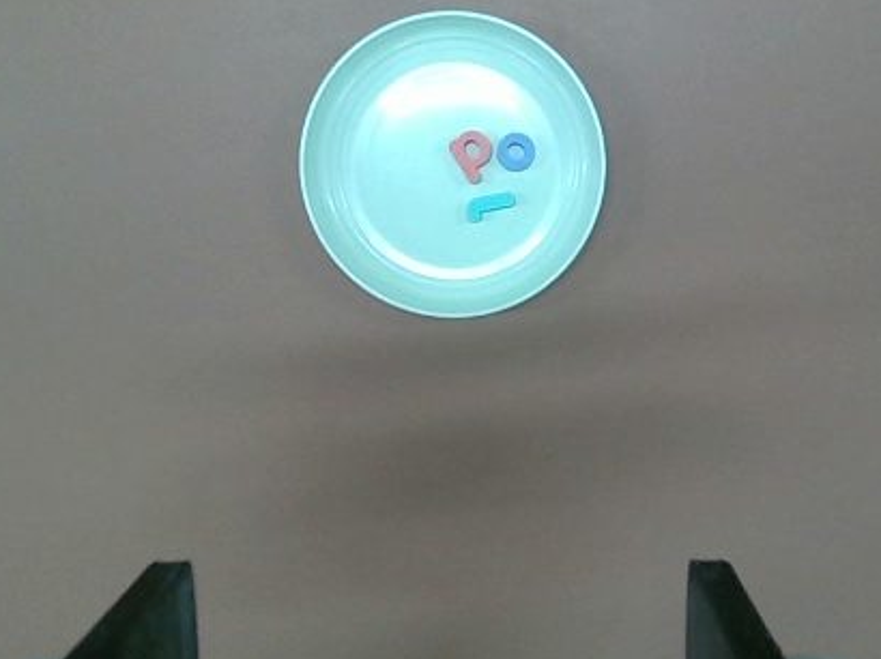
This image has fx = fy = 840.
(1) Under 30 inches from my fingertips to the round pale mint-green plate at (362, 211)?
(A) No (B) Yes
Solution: B
